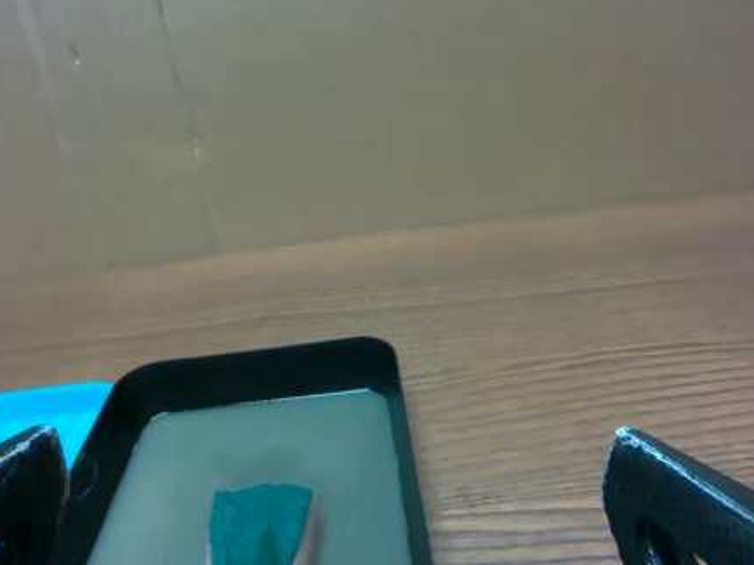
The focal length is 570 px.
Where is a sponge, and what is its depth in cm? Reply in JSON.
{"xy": [259, 522], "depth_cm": 26.6}
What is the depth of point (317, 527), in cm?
29.4
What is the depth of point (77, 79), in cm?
58.0
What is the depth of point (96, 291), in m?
0.605
